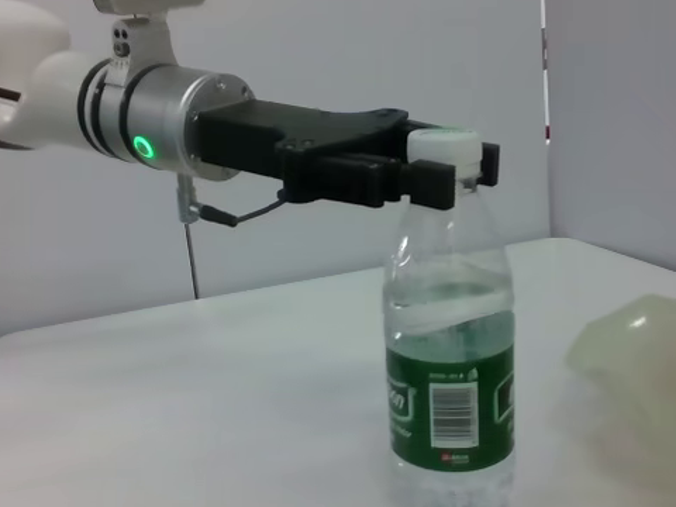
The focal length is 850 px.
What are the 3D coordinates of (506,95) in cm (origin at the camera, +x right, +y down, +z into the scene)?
(18.0, -17.0, 90.7)

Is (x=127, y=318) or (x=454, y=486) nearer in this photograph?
(x=454, y=486)

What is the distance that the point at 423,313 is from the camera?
0.379m

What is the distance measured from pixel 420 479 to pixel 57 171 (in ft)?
1.687

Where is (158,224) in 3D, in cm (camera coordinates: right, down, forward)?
(-17.1, -2.8, 82.0)

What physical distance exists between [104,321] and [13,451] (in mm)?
260

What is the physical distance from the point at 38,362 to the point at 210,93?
1.231 feet

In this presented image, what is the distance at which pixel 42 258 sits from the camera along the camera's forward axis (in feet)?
2.600

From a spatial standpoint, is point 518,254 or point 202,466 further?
point 518,254

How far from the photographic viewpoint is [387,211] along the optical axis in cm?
89.2

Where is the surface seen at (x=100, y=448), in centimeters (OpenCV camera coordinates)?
(-14.6, 12.0, 53.6)

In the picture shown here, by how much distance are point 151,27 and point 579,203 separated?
23.06 inches

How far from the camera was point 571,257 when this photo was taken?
0.868 m

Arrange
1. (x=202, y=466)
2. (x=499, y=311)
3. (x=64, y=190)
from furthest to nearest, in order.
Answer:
1. (x=64, y=190)
2. (x=202, y=466)
3. (x=499, y=311)

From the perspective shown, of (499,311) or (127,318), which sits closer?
(499,311)

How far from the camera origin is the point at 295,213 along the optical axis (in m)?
0.859

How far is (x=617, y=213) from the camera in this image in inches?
33.43

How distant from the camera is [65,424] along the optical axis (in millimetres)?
579

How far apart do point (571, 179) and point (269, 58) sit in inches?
13.69

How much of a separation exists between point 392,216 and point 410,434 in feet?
1.707

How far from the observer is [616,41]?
31.59 inches

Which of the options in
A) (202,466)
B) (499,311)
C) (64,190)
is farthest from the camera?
(64,190)

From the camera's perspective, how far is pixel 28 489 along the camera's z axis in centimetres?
49.3
